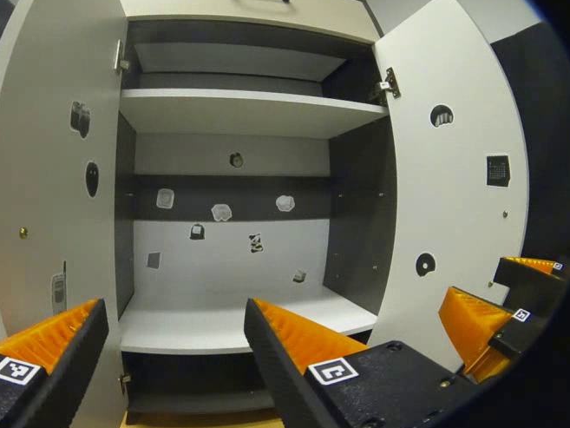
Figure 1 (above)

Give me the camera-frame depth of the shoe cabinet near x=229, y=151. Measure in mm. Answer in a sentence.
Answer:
It's roughly 620 mm from the lens.
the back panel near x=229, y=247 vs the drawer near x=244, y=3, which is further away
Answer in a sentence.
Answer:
The back panel lies farther out.
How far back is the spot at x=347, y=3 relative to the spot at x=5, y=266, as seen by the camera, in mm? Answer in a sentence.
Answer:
The spot at x=347, y=3 is 338 mm farther back.
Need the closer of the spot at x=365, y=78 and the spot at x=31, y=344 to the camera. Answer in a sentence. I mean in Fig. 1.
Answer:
The spot at x=31, y=344 is nearer.
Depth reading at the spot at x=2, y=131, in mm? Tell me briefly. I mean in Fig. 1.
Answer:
Around 82 mm.
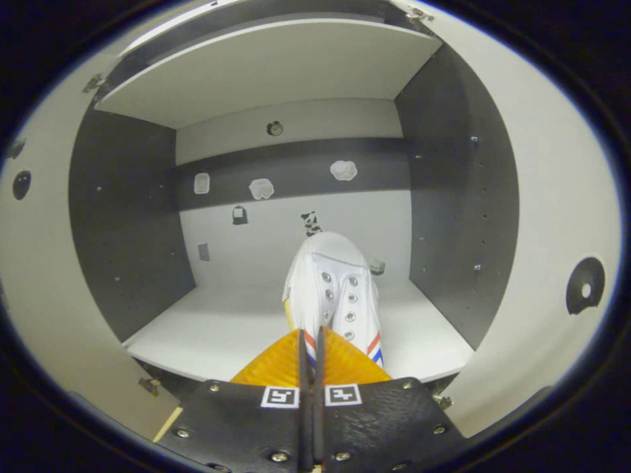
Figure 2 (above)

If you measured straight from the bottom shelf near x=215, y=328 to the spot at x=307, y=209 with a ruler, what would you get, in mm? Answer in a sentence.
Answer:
I'd say 285 mm.
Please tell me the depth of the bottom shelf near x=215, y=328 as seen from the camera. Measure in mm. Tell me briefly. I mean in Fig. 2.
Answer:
266 mm from the camera.
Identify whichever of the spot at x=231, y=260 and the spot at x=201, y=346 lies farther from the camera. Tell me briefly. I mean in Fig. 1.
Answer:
The spot at x=231, y=260, I'd say.
